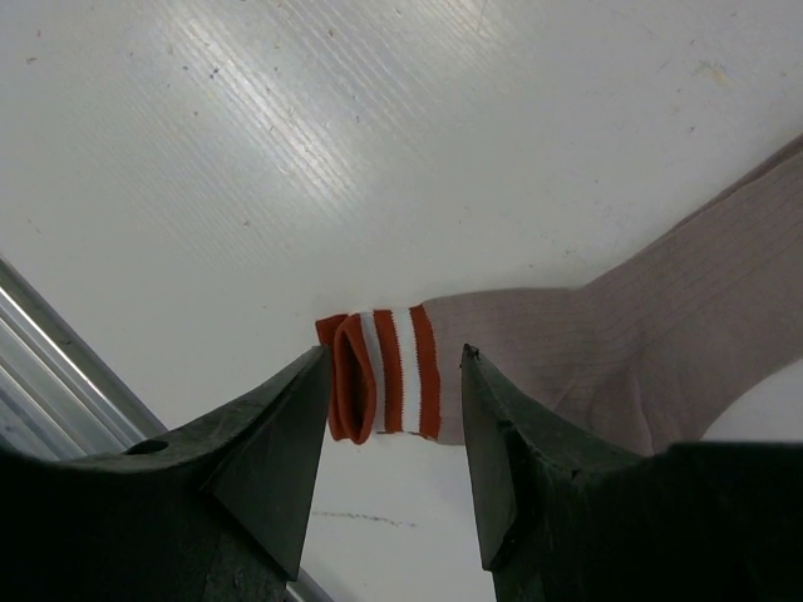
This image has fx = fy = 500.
- If this photo were mirrored left-to-right, would the cuff then appear to the left of the sock at x=640, y=354?
= no
- Tallying items from right to left across the image, does the cuff get tallied before the sock at x=640, y=354?
= no
